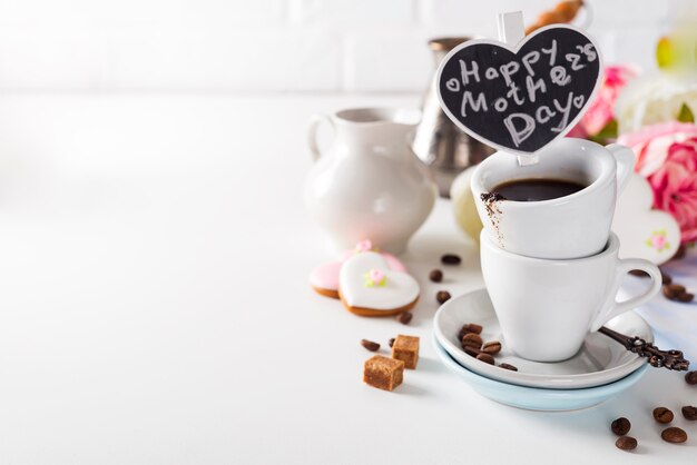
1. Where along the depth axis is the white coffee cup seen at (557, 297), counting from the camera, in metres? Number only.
0.710
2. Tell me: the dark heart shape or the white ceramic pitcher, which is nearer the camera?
dark heart shape
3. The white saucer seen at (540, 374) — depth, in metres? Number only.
0.720
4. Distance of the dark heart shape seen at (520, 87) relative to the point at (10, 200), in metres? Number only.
0.517
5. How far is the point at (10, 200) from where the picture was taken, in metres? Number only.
1.074
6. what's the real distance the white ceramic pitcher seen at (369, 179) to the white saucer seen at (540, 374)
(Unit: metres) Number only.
0.236
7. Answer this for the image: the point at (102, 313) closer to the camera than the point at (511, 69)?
no
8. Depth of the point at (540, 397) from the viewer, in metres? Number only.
0.692
